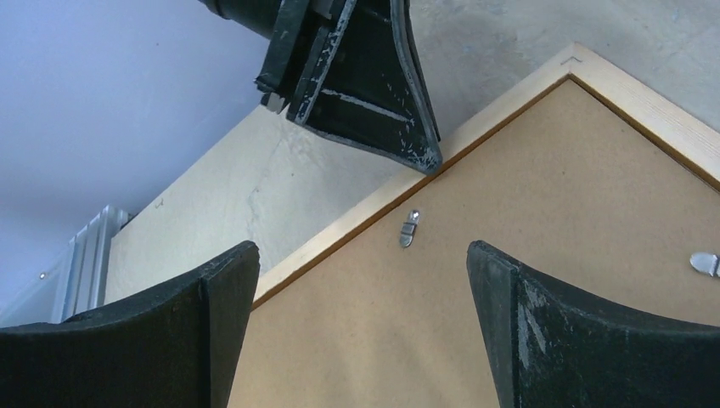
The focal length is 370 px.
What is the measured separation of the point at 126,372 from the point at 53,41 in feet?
1.309

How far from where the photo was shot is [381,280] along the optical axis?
222 millimetres

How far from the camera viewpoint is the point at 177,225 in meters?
0.382

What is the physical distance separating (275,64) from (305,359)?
0.172 meters

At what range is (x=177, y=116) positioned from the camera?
42.0cm

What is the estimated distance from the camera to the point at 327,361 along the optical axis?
0.222 meters

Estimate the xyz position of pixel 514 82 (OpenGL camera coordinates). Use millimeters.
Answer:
(92, 80, -229)

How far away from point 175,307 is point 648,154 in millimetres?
202

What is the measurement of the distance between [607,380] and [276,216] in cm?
26.5

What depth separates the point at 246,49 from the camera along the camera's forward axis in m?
0.390

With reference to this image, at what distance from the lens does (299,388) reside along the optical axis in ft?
0.738

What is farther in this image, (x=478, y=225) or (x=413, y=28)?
(x=413, y=28)

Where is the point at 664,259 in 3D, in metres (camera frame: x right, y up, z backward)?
(0.126, -0.021, -0.154)

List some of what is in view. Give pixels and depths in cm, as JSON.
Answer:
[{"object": "clip", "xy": [410, 228], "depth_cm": 22.0}]

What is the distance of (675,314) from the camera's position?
0.475 ft

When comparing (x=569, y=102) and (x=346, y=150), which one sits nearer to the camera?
(x=569, y=102)

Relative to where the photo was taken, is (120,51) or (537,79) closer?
(537,79)

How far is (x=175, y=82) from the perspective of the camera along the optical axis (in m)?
0.391
